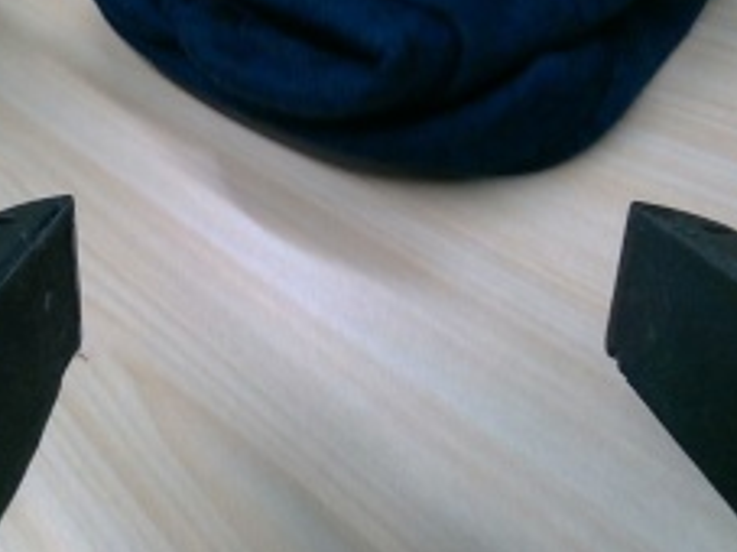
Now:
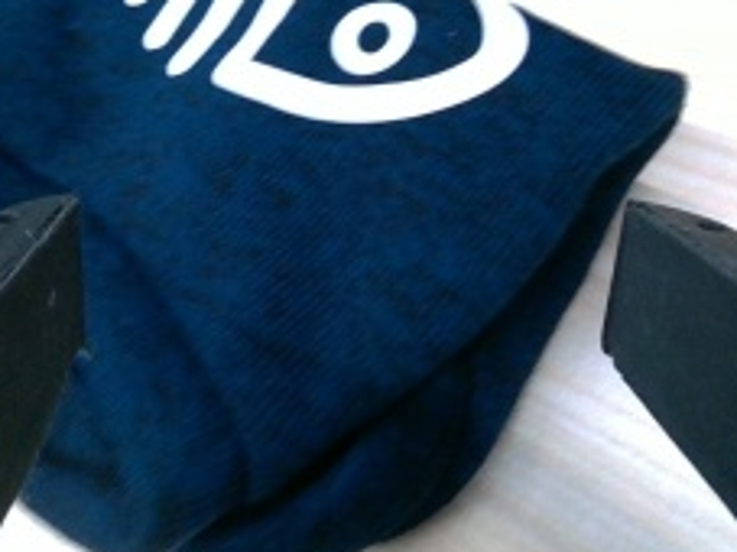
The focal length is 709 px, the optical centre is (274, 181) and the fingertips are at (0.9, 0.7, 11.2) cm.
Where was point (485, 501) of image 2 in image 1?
[615, 154]
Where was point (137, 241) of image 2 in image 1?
out of view
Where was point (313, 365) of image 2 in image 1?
out of view
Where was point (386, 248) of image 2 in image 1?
out of view
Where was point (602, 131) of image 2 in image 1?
out of view
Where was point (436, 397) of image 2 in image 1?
[590, 52]
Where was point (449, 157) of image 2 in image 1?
out of view
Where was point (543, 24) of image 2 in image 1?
out of view
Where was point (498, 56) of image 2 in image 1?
out of view
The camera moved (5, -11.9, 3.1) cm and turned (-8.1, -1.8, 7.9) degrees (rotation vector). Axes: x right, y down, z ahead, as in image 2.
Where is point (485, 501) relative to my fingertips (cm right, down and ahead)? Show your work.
In image 1: (615, 154)
Lens distortion: small
Corrected for the turn = (615, 154) rotated by (8.1, 1.8, -7.9) degrees = (636, 1)
Disparity in y = 1 - 501 = -500 px
Pixels from centre = 1 - 181 = -180 px
Depth = (focal length · move down - pixels from centre · move ahead) / disparity = (709 · (-11.9) - (-180) · 3.1) / (-500) = (-8437.1 - (-558)) / (-500) = -7879.1 / (-500) = 15.8 cm
Right of the camera = (x - centre x) · depth / focal length = (485 - 274) · 15.8 / 709 = 4.7 cm
Down from the camera = (y - centre y) · depth / focal length = (501 - 181) · 15.8 / 709 = 7.1 cm
Offset = (right, down, depth) - fingertips = (4.7, 7.1, 15.8) - (0.9, 0.7, 11.2) = (3.8, 6.4, 4.6) cm
Between the fingers? no
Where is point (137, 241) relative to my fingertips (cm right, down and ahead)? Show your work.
In image 1: out of view, so can't triangulate
Depth ≈ 17.2 cm
Right of the camera = (x - centre x) · depth / focal length = (137 - 274) · 17.2 / 709 = -3.3 cm
Down from the camera = (y - centre y) · depth / focal length = (241 - 181) · 17.2 / 709 = 1.5 cm
Offset = (right, down, depth) - fingertips = (-3.3, 1.5, 17.2) - (0.9, 0.7, 11.2) = (-4.2, 0.8, 6.0) cm
Between the fingers? no
